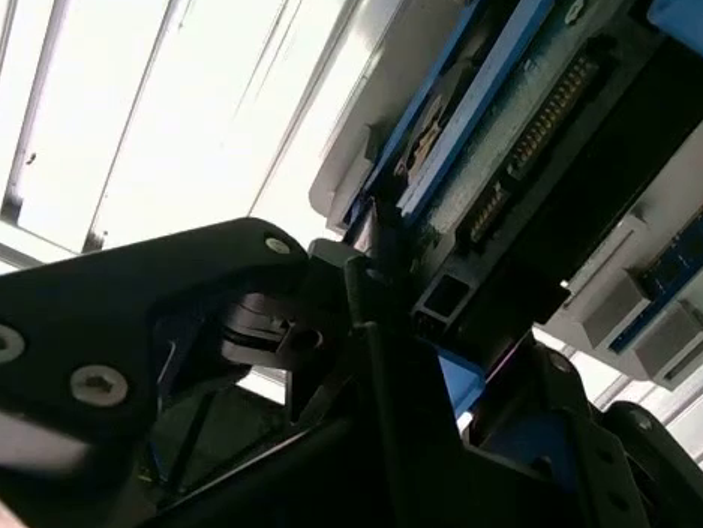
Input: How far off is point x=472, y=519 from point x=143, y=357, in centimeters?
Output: 4.5cm.
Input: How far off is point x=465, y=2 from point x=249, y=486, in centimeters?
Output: 20.9cm.
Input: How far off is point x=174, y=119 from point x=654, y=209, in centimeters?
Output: 21.7cm.
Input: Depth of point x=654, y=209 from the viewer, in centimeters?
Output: 26.0cm.
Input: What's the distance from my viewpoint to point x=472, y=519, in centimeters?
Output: 6.7cm.
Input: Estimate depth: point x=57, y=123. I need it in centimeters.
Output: 27.6cm.
